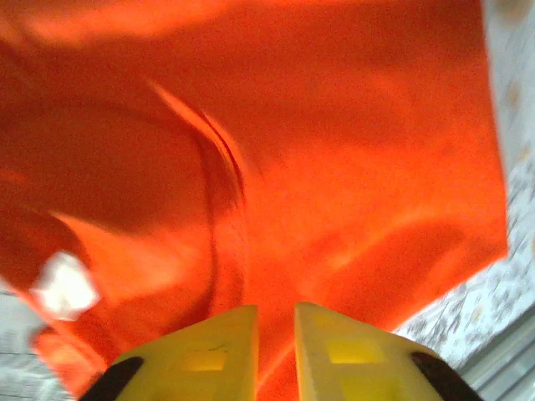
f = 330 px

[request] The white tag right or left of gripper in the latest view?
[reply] Left.
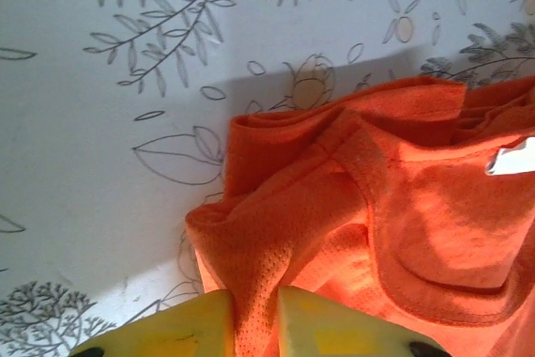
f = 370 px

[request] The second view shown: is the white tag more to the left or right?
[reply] Right.
